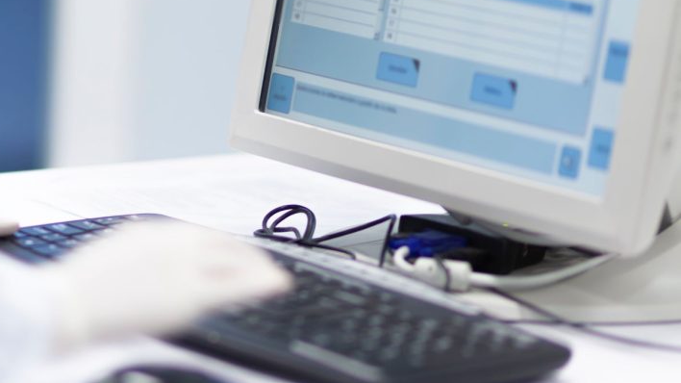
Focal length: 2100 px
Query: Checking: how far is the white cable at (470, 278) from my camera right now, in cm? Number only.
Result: 162.4
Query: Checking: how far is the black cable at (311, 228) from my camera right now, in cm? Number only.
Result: 177.7
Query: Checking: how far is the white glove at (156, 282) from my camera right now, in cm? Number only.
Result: 138.6
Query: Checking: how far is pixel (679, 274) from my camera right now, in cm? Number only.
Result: 162.4
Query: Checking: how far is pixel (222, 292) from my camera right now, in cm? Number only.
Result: 140.4
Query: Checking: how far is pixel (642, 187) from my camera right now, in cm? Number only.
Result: 154.3
